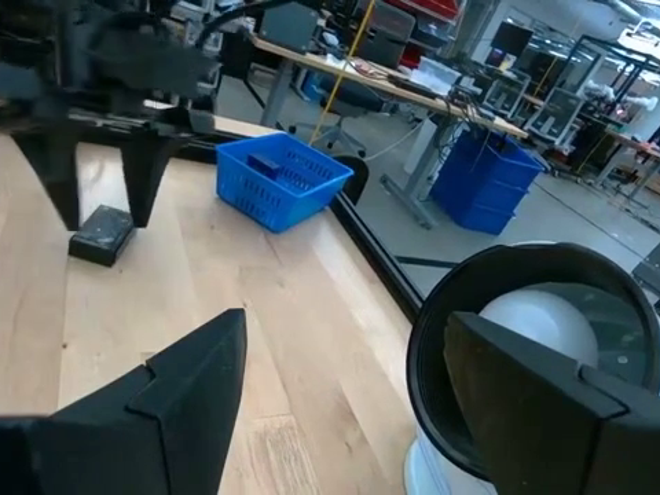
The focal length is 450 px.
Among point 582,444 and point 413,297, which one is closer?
point 582,444

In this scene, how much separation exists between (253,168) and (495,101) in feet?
16.75

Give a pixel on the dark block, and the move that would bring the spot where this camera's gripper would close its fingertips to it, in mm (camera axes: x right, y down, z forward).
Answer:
(101, 235), offset (-183, -28, 228)

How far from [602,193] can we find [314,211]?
5777 mm

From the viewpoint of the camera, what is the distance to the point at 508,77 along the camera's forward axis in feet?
15.64

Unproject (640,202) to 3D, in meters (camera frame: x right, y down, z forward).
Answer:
(3.359, -0.486, 5.041)

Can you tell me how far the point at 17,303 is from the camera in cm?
27.5

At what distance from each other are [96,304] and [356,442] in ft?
0.66

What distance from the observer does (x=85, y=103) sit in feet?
0.93

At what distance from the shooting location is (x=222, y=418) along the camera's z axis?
0.273 feet

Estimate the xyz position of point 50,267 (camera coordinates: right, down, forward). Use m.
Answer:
(-0.206, 0.015, 0.312)

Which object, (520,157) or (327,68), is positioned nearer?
(327,68)

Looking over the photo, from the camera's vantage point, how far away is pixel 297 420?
0.29 m

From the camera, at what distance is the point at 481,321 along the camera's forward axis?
0.10 meters

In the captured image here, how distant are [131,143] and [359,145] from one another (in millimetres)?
3350

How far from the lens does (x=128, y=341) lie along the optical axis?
0.29 metres

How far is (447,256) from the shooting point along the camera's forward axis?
2.79m

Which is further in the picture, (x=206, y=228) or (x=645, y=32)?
(x=645, y=32)
